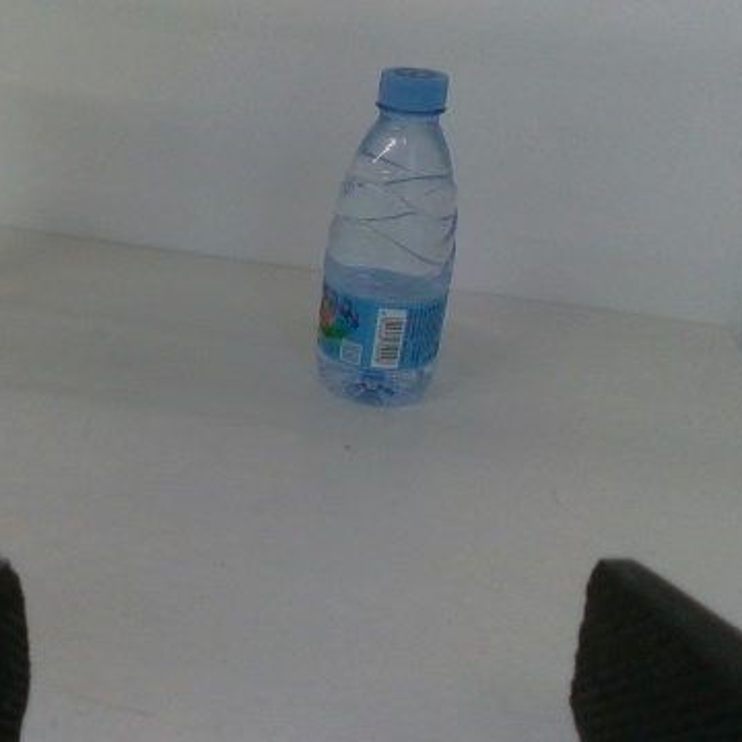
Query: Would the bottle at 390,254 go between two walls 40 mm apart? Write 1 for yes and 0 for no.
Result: 0
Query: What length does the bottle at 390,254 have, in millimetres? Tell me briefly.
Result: About 168 mm, I think.
